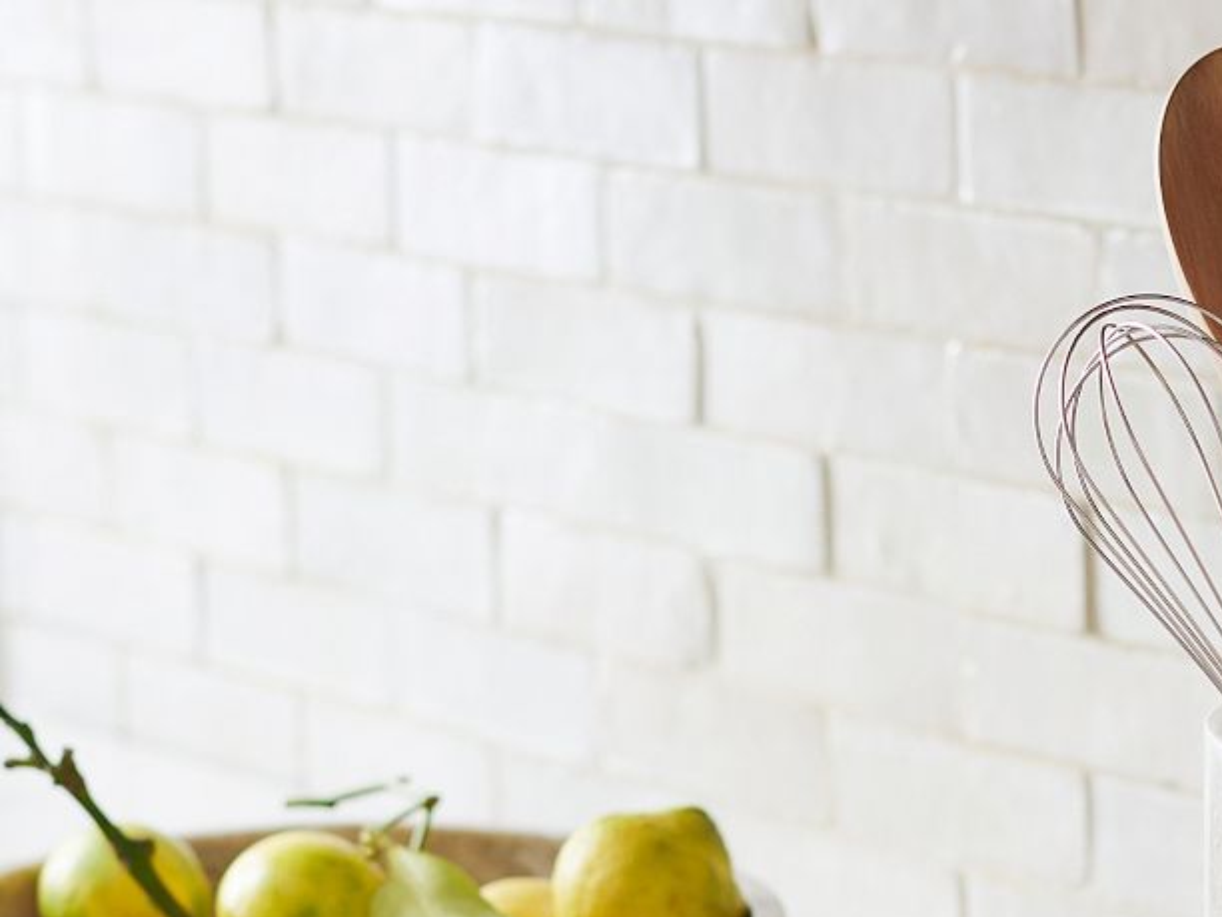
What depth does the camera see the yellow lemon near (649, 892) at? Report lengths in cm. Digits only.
129.5
